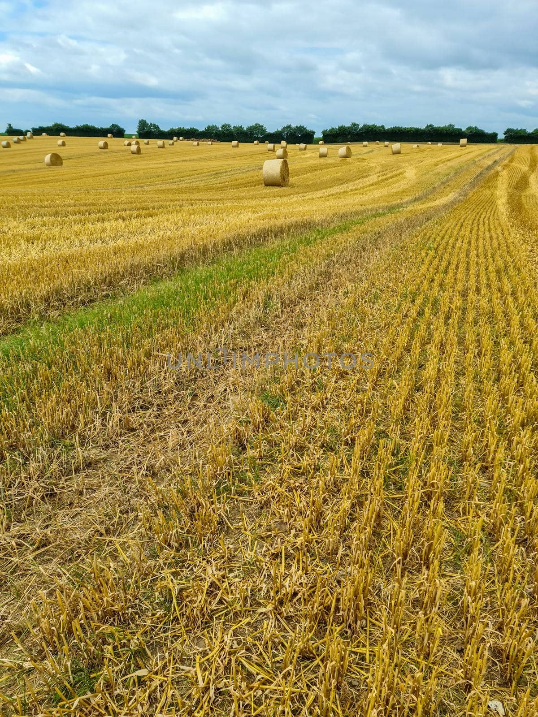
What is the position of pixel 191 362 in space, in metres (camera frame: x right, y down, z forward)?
(-0.93, 0.05, 4.79)

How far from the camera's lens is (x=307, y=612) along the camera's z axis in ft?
6.79

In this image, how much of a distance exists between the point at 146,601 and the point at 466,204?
76.4 ft

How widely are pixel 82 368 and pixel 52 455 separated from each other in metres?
1.31

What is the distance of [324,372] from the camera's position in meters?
4.66

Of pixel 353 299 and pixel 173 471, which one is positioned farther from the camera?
pixel 353 299

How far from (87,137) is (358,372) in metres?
88.5

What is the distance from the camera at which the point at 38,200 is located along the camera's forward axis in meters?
16.8

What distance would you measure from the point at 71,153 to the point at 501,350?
50.2 metres

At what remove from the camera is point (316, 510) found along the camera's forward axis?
2.68m

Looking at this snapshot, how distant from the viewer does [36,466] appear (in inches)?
122

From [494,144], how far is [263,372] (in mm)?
76708

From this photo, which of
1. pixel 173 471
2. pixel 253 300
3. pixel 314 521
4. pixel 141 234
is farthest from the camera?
pixel 141 234

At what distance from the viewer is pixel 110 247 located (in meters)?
9.12

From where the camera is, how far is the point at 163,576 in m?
2.32

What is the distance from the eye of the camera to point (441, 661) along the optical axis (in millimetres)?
1944

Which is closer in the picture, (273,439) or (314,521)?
(314,521)

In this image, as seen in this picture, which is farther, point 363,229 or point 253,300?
point 363,229

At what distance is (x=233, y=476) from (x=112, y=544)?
3.15ft

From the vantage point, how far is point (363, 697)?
69.1 inches

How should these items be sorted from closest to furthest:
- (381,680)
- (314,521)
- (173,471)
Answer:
(381,680)
(314,521)
(173,471)

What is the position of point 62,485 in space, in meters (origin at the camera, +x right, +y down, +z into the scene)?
(-1.57, 0.97, 3.05)

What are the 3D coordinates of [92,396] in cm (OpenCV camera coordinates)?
(-169, 36, 383)
